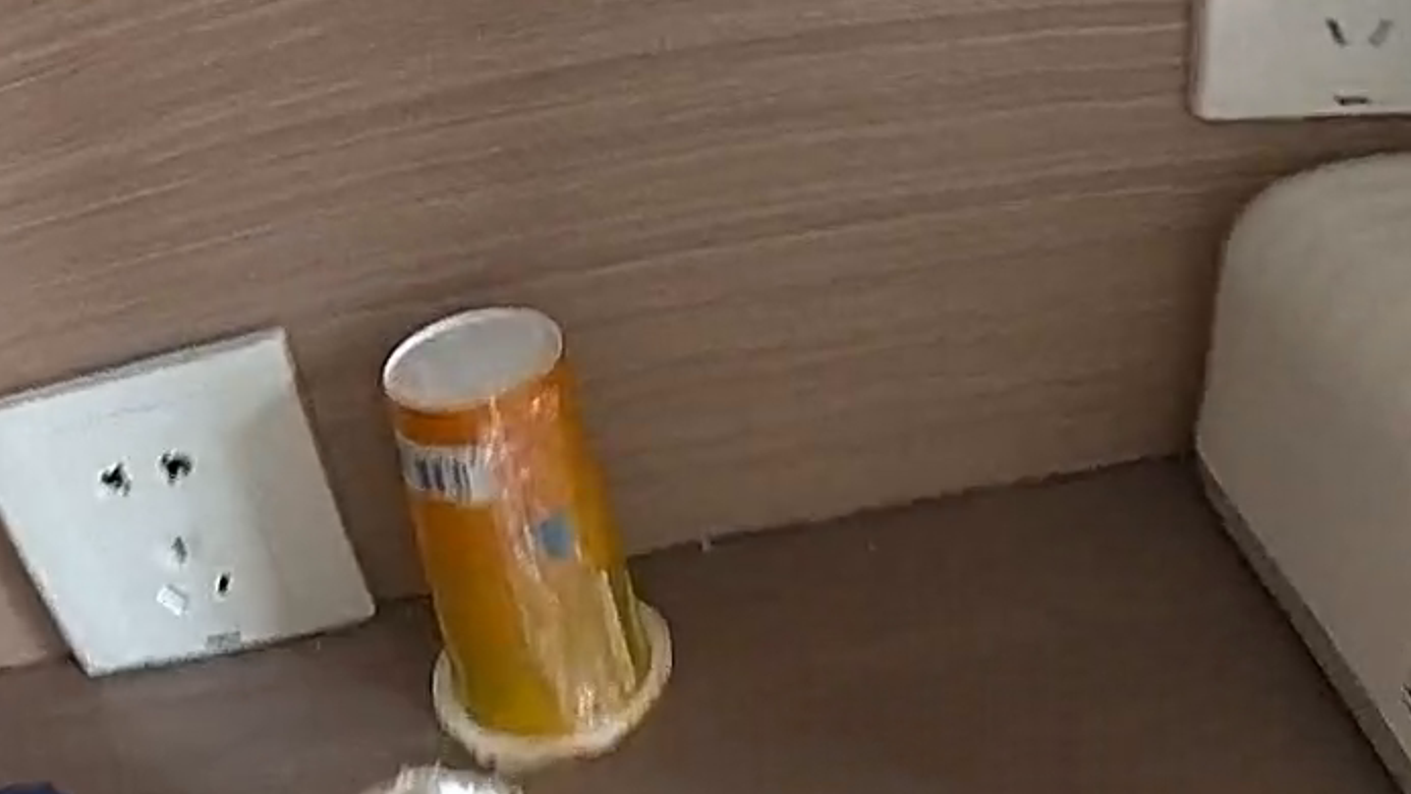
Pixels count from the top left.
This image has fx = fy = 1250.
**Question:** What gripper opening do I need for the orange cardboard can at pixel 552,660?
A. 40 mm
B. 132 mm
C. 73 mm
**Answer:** A

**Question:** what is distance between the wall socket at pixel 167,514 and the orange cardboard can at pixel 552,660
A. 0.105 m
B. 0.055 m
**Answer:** A

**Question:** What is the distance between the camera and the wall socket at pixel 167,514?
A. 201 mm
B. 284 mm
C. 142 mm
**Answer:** B

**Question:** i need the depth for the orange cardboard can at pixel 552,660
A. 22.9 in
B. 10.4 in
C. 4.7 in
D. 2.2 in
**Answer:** B

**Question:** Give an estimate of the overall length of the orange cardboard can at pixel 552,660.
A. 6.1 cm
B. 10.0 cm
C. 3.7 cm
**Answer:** B

